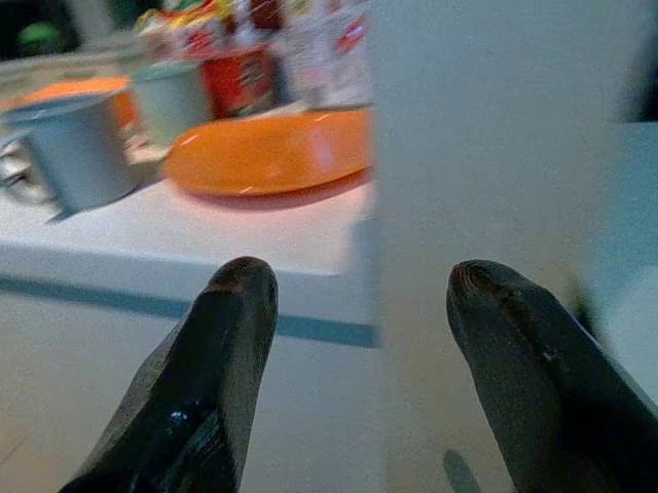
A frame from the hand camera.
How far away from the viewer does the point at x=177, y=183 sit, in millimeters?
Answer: 345 mm
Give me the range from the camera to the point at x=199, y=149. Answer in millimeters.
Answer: 414 mm
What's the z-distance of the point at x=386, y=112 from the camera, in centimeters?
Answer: 16.0 cm
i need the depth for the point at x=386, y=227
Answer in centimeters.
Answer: 18.9 cm
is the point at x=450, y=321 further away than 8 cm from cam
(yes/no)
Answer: yes
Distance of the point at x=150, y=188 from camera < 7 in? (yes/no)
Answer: no
